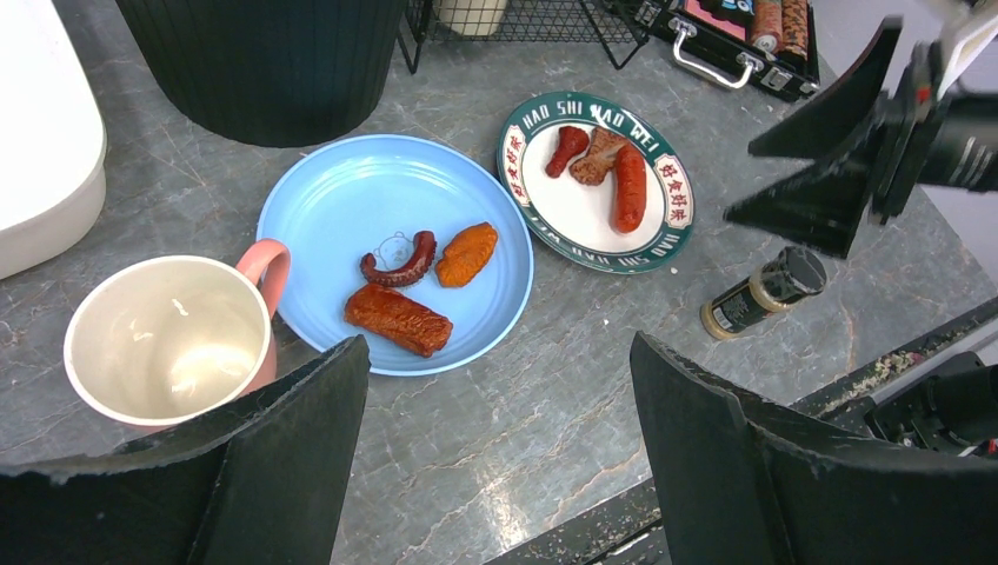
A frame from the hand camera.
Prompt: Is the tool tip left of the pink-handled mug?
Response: Nope.

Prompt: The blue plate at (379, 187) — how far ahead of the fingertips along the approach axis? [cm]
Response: 24.0 cm.

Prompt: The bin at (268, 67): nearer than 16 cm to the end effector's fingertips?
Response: Nope.

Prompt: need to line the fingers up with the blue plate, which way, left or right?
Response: Left.

